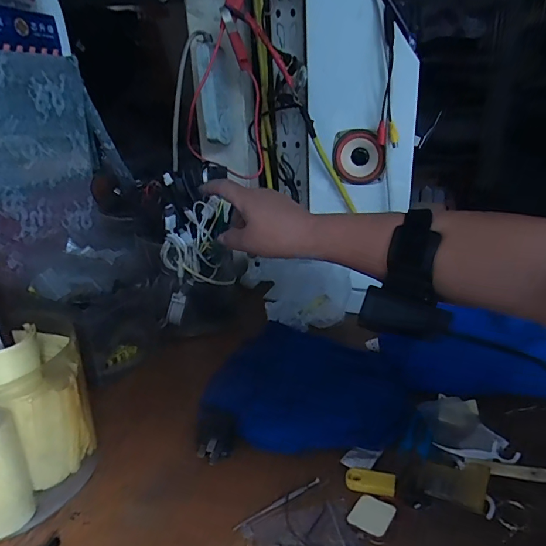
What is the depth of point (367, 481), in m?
0.35
